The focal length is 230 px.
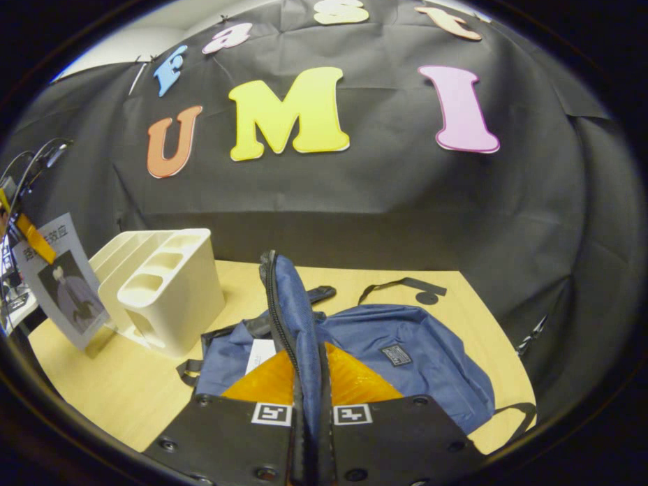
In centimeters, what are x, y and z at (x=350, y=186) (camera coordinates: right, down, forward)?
(6.6, -15.5, 53.8)

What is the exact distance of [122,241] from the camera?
17.91 inches

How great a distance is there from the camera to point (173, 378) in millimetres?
254

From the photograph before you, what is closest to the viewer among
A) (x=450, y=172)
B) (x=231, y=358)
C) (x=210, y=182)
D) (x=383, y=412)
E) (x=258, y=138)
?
(x=383, y=412)

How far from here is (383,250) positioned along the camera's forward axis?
58.4 centimetres

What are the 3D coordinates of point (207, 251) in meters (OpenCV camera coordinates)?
(-0.216, 0.015, 0.391)

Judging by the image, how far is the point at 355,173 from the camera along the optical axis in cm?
52.4

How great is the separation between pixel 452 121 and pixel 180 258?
2.173 ft

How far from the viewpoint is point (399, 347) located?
12.46 inches

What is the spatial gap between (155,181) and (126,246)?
0.418 m

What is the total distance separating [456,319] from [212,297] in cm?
50.3

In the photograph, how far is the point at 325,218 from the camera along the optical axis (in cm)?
58.0

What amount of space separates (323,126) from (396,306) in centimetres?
49.1

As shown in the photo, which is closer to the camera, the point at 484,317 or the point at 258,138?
the point at 484,317

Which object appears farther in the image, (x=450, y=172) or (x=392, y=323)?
(x=450, y=172)

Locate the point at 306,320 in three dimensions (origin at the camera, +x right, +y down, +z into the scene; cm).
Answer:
(-1.0, 5.1, 12.7)

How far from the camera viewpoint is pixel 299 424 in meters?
0.055

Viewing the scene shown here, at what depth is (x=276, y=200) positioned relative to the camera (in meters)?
0.602

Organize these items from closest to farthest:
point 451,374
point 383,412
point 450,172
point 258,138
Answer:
point 383,412
point 451,374
point 450,172
point 258,138

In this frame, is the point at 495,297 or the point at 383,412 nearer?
the point at 383,412

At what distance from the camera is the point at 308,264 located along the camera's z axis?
2.149 ft

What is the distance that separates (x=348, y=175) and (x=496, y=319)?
63.1 centimetres

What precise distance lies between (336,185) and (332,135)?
0.144 m
